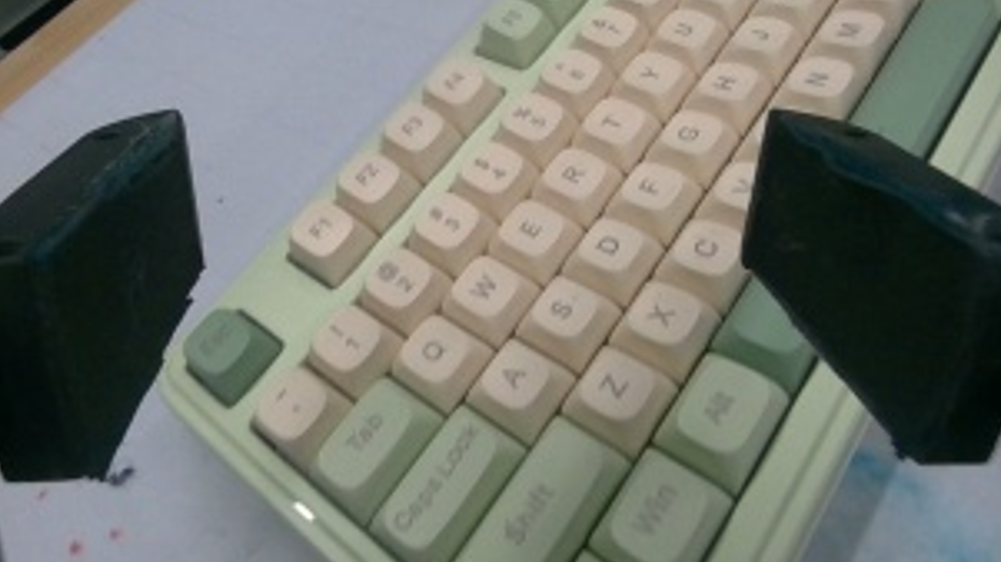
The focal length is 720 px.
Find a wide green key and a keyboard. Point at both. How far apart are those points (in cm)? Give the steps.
Wide green key: at (530, 533), depth ≈ 13.3 cm
Keyboard: at (497, 374), depth ≈ 15.5 cm
Offset across the image ≈ 2.5 cm
Depth offset = 15.5 − 13.3 = 2.2 cm
Total distance = √(offset across the image² + depth offset²) = √(2.5² + 2.2²) = 3.3 cm
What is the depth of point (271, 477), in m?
0.160
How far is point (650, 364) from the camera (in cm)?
14.9
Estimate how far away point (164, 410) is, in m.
0.214
